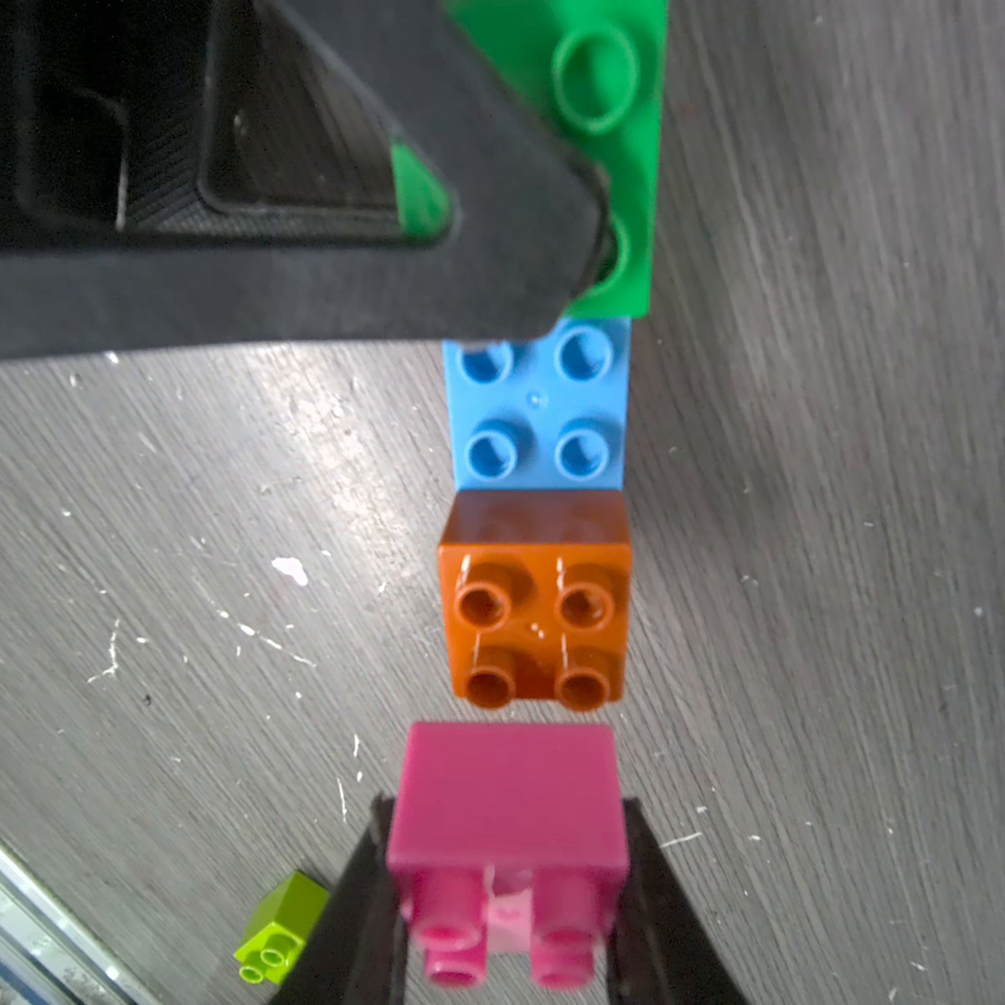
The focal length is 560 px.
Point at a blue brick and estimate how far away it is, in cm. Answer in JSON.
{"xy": [535, 395], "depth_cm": 8.9}
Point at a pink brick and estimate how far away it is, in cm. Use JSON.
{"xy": [507, 842], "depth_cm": 7.1}
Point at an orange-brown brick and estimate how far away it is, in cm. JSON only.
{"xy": [535, 553], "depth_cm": 8.6}
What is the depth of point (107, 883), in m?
0.240
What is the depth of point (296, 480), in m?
0.154
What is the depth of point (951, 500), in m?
0.136
